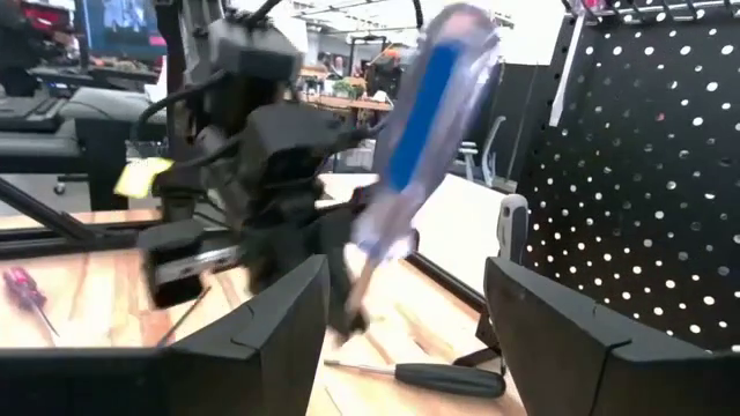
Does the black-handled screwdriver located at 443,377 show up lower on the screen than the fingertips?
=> yes
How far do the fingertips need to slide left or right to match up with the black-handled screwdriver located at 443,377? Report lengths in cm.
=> right 6.2
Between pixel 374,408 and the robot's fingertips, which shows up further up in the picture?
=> the robot's fingertips
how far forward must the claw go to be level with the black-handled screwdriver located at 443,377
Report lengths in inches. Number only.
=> 8.5
